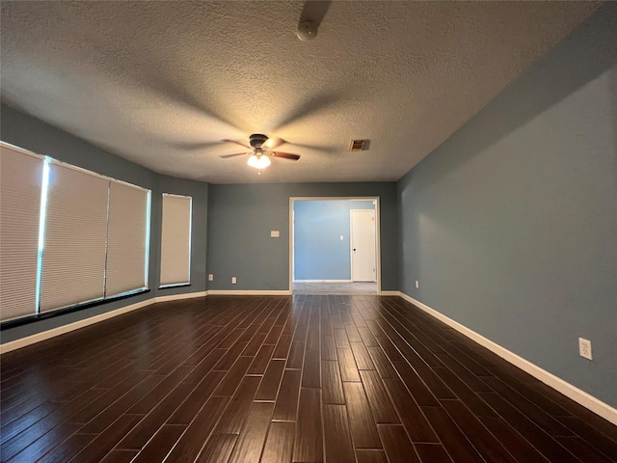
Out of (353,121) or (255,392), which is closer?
(255,392)

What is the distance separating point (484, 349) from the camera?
2262 mm

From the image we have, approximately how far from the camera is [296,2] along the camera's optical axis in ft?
4.31

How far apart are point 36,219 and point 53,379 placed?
1.72m

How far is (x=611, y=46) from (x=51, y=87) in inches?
150

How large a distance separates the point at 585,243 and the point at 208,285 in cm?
535

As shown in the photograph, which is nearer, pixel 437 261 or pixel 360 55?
pixel 360 55

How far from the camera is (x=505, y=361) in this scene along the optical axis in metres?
2.03

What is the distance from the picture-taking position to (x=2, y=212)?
88.4 inches

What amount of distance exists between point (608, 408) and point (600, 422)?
98mm

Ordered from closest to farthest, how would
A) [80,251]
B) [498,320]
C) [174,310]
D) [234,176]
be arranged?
[498,320] → [80,251] → [174,310] → [234,176]

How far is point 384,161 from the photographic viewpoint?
383 cm

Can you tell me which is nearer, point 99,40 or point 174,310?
point 99,40

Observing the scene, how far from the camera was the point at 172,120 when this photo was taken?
8.24 feet

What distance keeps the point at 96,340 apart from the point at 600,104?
4453 millimetres

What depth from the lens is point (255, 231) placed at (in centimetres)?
517

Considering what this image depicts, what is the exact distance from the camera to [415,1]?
1.30 metres

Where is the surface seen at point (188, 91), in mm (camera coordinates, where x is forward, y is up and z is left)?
(2057, 1185, 1014)

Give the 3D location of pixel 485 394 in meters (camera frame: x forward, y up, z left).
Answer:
(1.59, -1.06, -1.16)

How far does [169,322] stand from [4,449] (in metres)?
2.07

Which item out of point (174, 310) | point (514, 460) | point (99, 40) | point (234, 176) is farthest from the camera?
point (234, 176)

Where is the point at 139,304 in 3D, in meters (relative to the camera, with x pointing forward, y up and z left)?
(3.95, -1.18, 2.75)

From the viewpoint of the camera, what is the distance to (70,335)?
270 cm
